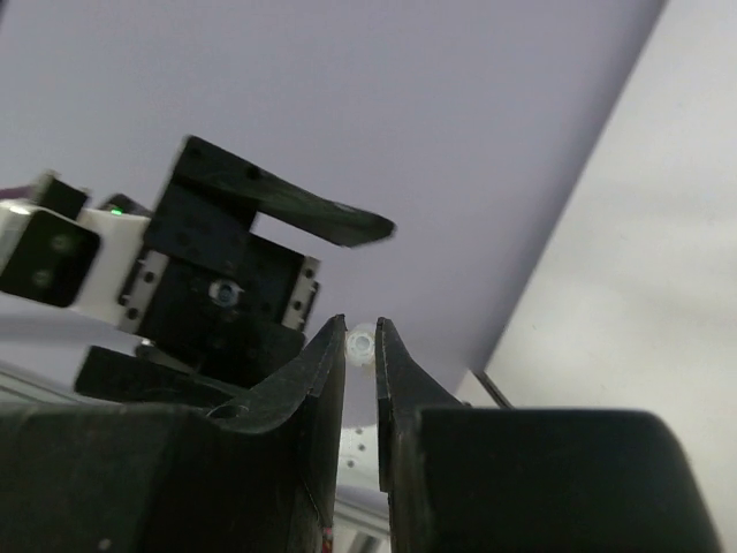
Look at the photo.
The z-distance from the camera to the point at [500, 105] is 70.7 centimeters.
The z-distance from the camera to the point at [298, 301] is 26.7 centimeters.
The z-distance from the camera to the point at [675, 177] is 48.4 centimeters.
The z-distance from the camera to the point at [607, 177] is 63.1 centimeters.
